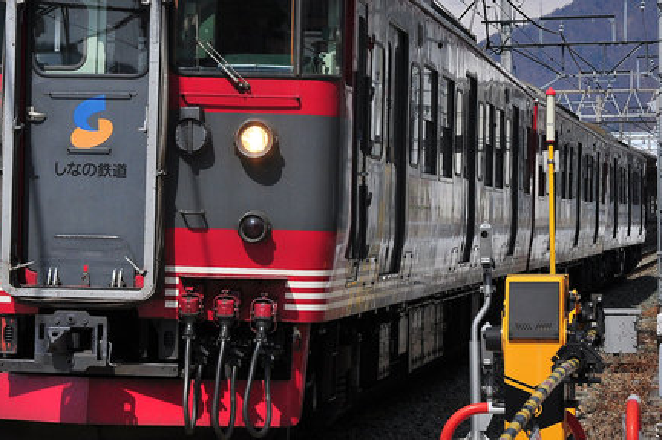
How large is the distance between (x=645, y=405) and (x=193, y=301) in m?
9.84

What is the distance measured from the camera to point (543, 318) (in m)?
14.4

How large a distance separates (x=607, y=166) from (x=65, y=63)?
148 feet

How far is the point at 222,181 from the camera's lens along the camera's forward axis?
17614mm

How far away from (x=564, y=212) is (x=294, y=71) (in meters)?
28.1

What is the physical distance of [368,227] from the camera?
20.2m

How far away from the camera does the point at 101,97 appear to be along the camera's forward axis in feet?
57.3

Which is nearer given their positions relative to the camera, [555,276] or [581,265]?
[555,276]

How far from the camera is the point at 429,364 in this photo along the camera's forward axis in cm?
3198

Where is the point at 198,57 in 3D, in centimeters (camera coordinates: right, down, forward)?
(-76, -93, 1776)

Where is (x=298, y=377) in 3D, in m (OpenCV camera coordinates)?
(-0.19, 0.91, 17.81)

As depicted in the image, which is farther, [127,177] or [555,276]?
[127,177]

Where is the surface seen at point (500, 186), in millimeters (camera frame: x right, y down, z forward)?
(1842, -367, 33707)

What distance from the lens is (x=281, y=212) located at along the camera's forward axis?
17562mm

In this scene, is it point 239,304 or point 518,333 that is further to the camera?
point 239,304

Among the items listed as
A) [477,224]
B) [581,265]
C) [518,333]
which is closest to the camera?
[518,333]

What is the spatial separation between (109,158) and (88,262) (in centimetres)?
60

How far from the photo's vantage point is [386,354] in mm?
24740

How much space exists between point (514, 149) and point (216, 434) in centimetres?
1904

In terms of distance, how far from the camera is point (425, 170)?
24771 mm

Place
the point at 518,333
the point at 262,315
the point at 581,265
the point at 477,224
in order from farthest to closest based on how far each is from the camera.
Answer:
the point at 581,265 > the point at 477,224 > the point at 262,315 > the point at 518,333

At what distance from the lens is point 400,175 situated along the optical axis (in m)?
22.5

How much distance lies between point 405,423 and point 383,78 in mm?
4792
